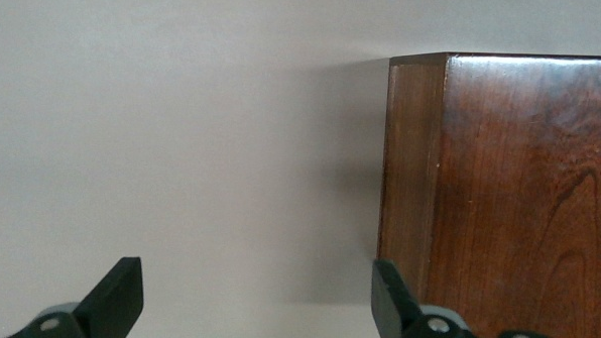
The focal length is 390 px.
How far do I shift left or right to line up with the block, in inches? 9.0 right
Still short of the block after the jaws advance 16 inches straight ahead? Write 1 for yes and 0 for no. 0
